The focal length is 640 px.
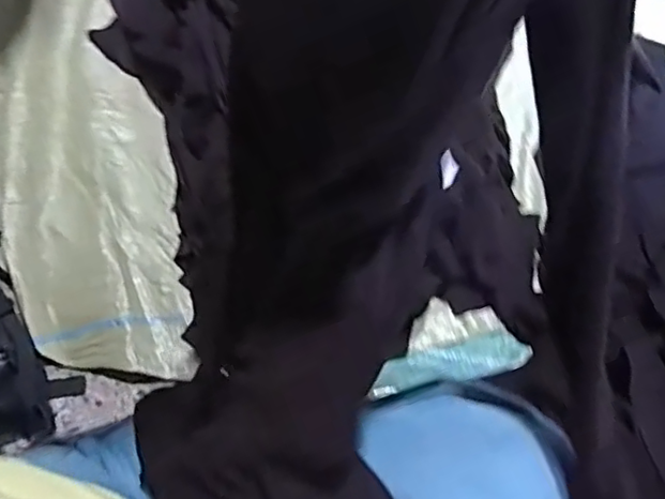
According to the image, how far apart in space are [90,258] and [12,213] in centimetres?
12.9

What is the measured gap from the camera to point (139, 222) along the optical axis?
96.2cm

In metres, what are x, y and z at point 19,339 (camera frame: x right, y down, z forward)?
(-0.401, 0.115, 0.851)

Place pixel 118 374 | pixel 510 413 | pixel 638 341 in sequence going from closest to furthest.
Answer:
pixel 510 413, pixel 638 341, pixel 118 374

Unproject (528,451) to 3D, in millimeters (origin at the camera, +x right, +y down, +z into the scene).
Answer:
(141, 144, 459)

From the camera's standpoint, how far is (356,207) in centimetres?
32.7

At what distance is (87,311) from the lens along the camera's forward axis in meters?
0.904

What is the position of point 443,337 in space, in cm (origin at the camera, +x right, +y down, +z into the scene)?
(15.8, 12.4, 90.5)

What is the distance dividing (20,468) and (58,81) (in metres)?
0.813

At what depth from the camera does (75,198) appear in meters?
0.943

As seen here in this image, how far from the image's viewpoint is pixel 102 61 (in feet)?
3.483

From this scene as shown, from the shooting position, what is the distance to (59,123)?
1037 mm

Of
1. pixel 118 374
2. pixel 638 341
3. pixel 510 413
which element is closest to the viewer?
pixel 510 413

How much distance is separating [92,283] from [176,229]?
5.48 inches

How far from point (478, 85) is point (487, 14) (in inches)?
1.41

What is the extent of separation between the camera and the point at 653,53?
104.9 cm

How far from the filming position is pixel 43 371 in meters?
0.869

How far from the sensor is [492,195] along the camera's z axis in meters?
0.869

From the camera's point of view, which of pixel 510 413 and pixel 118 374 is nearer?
pixel 510 413

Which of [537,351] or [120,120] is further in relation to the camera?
[120,120]

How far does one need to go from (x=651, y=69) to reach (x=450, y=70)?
0.853 metres

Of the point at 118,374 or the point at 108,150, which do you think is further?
the point at 108,150

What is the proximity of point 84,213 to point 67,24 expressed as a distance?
378mm
